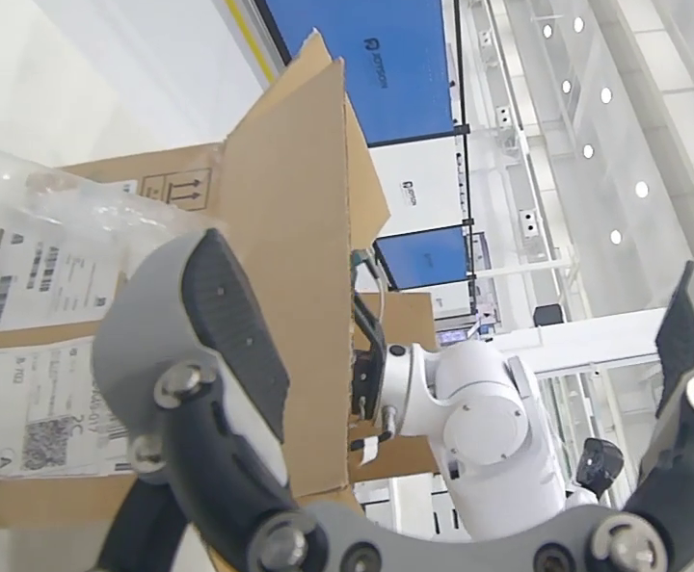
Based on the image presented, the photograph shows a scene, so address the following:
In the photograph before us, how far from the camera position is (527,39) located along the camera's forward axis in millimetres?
7509

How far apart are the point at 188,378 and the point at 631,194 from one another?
7007 mm

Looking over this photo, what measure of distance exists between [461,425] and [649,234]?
647.8cm

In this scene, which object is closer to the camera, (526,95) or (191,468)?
(191,468)

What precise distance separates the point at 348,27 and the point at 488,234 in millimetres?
5152

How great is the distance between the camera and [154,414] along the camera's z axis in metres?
0.091

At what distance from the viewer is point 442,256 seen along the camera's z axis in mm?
4737

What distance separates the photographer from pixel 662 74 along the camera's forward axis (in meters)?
4.781

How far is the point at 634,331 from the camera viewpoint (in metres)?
4.616

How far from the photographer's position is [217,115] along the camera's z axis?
6.832ft

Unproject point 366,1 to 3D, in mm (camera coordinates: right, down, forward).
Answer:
(79, -1506, 2332)

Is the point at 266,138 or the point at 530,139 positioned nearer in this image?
the point at 266,138

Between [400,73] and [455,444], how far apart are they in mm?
2769

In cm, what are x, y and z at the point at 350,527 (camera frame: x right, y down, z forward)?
(0.1, 3.4, 6.9)

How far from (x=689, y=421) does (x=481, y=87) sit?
8.508 metres

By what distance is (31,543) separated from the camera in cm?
36.9

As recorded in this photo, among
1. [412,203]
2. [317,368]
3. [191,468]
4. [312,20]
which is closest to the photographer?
[191,468]

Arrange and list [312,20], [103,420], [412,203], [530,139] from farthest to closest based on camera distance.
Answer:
[530,139]
[412,203]
[312,20]
[103,420]

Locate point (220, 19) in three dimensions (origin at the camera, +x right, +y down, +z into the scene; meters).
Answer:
(-0.593, -1.229, 2.171)

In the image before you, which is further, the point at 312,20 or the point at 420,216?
the point at 420,216

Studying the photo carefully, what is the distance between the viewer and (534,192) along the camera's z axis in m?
7.093

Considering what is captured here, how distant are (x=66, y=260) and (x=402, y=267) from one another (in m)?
4.719

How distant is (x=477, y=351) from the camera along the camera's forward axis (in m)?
0.421
